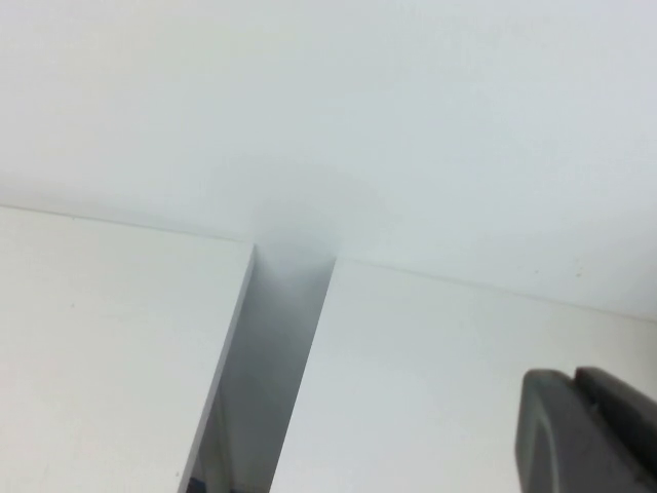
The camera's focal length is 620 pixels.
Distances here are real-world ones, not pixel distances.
[request] how far is it point (587, 91) to point (81, 290)
[reply] 54.3cm
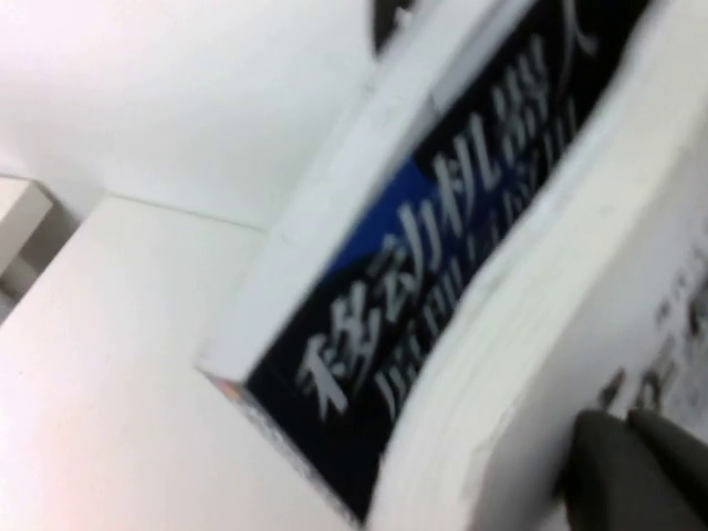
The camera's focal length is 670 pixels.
[request] how far is it point (110, 346) to point (175, 211)
[reply] 12.0cm
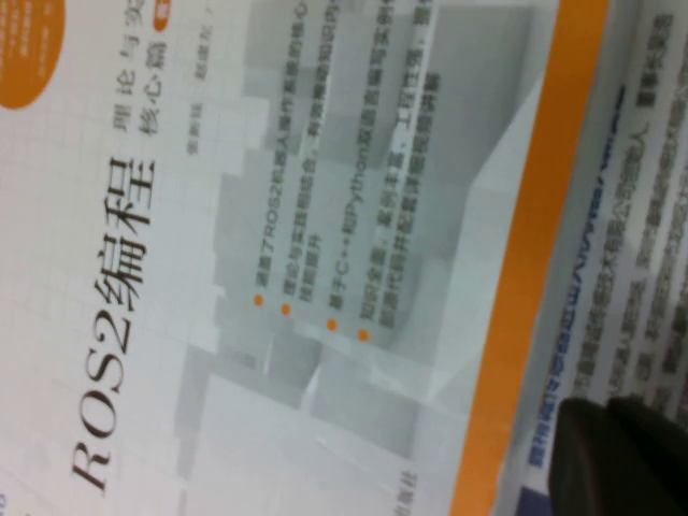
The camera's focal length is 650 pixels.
[request] how far is it point (625, 463) to point (573, 491)
[reply] 1.4cm
